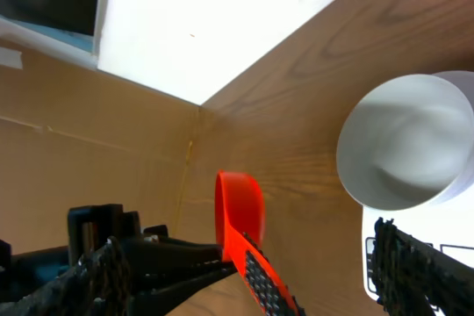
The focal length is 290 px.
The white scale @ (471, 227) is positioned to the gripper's right.
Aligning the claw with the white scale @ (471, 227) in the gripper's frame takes 7.4 inches to the right and 3.0 inches down.
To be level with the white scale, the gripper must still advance 4.4 inches.
